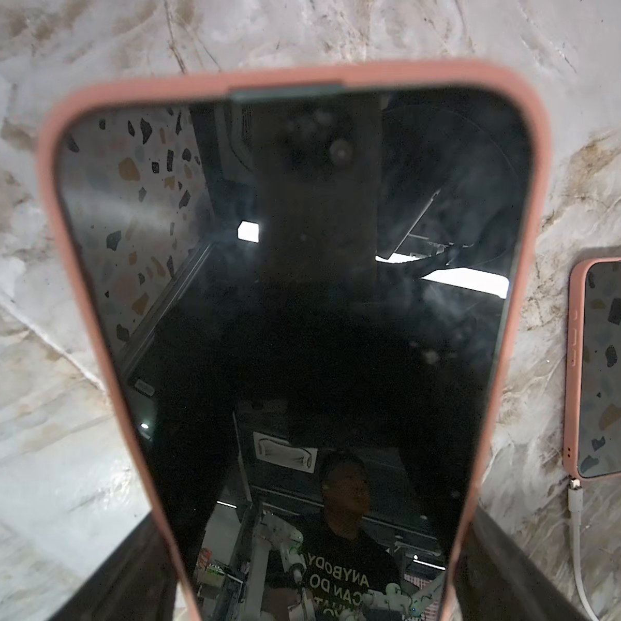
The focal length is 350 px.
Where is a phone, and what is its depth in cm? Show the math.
Location: (615, 287)
Opposite edges: (609, 476), (618, 257)
Size in pixels = sqrt((618 - 609)^2 + (476 - 257)^2) = 219 px
Real size ≈ 14.7 cm
Depth = focal length * real size / size in pixels = 350 * 14.7 / 219 = 23.5 cm
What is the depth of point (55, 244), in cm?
17.5
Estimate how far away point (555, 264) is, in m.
0.240
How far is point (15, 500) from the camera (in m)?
0.181
